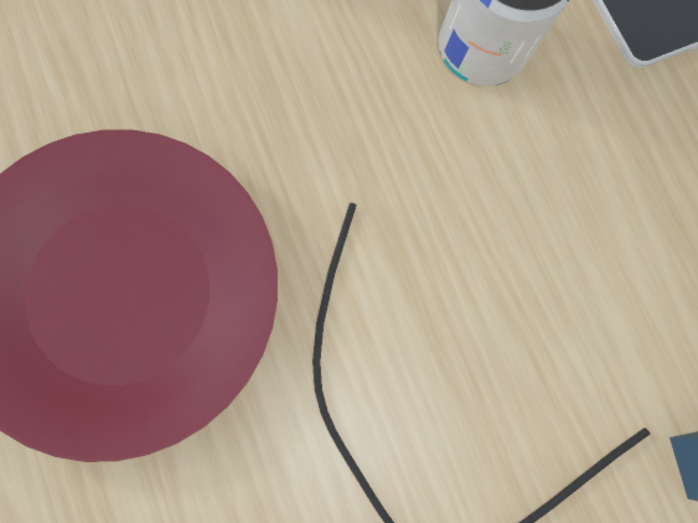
### From this vantage point, how far off is the plate located at (x=108, y=295) (cm)? Digits only.
42.2

### Please tell me the depth of the spot at (x=635, y=320) as seen from the camera. Give it in cm. Digits only.
45.1

### What's the depth to the spot at (x=239, y=352) (cm)? Digits only.
40.7

### How far would I have to move to get from the spot at (x=22, y=337) to the plate located at (x=108, y=295) in a straight line (cm)? Digits only.
5.6

### What's the range from the camera to the spot at (x=22, y=337) (cm)? Digits only.
41.0

### Work out how far the spot at (x=161, y=212) is from the spot at (x=190, y=221). Give it in cm. Digits only.
2.0

### What is the distance between the camera and the spot at (x=161, y=212) (cm)? Digits only.
43.6

### Given 30 centimeters, is the spot at (x=190, y=221) nearer the camera than that?
No.

